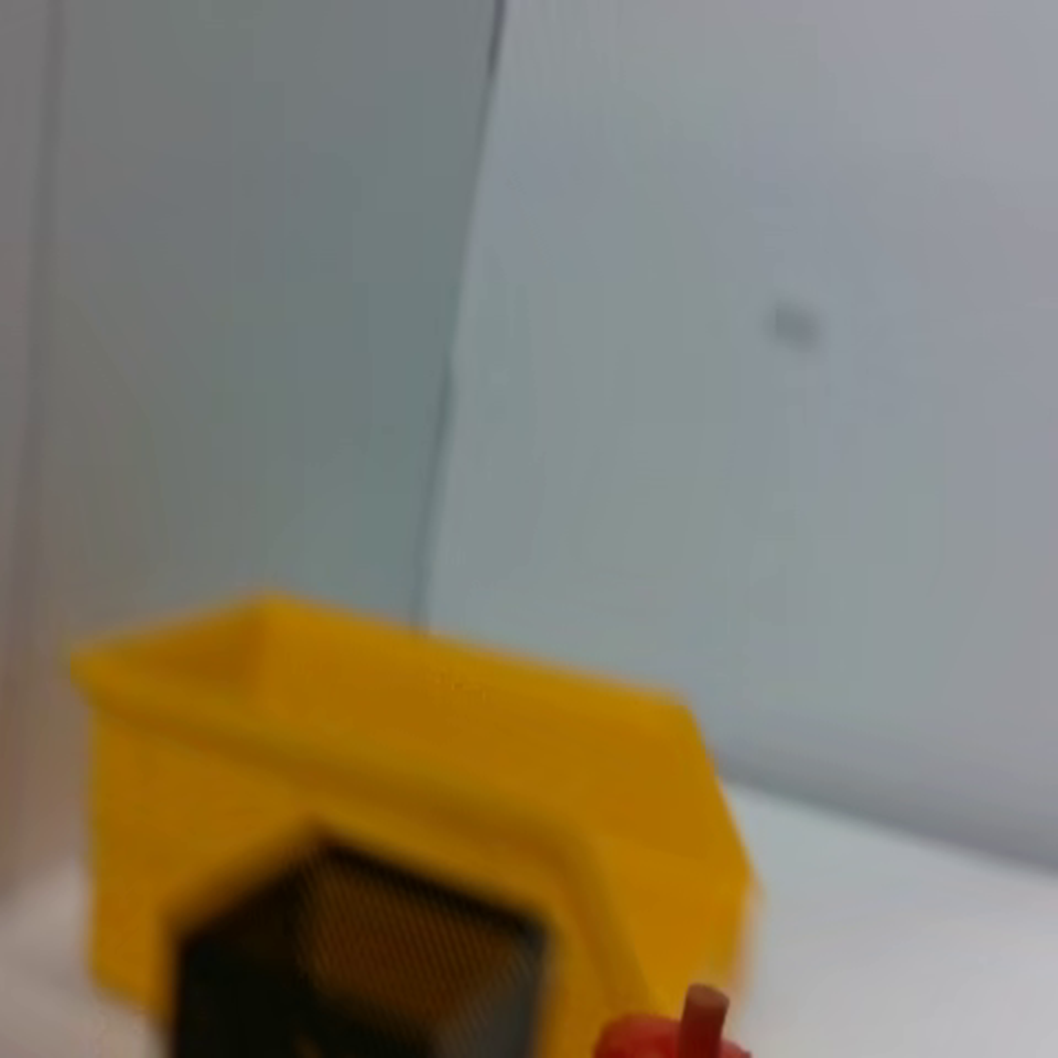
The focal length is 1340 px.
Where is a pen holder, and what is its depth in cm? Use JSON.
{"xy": [355, 957], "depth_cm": 36.6}
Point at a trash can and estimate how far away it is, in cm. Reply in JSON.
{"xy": [397, 814], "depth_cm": 41.1}
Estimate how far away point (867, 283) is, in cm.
75.7
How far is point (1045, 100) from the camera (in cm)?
71.2
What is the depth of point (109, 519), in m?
0.547
